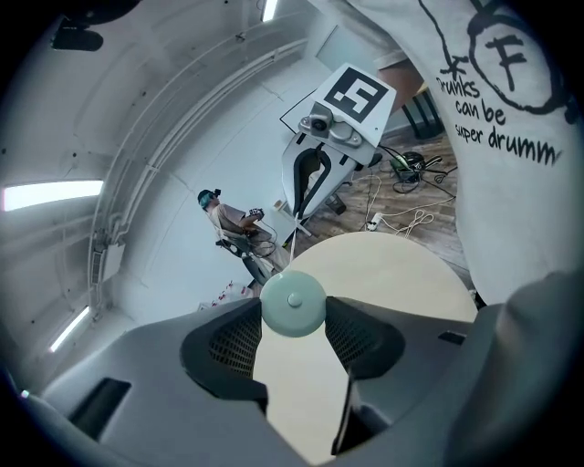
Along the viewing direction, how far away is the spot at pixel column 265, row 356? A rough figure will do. 0.5 metres
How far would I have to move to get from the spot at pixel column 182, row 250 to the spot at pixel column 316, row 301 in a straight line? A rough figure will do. 3.3 metres
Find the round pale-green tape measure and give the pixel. column 292, row 303
